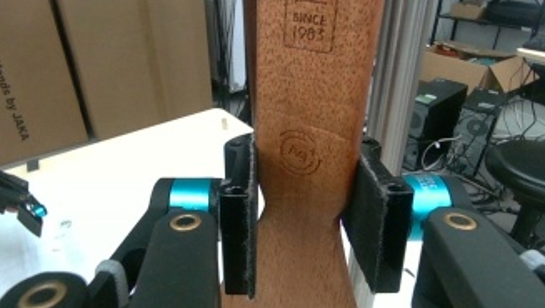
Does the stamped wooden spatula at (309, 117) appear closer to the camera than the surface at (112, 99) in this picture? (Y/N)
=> Y
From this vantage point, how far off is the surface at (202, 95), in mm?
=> Roughly 2333 millimetres.
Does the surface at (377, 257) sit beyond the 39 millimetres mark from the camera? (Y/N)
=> Y
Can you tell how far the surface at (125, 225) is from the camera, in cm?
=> It's roughly 54.7 centimetres from the lens.
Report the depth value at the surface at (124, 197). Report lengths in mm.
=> That's 606 millimetres.
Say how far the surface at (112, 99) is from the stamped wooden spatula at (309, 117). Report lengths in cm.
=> Somewhere around 212.0 centimetres.
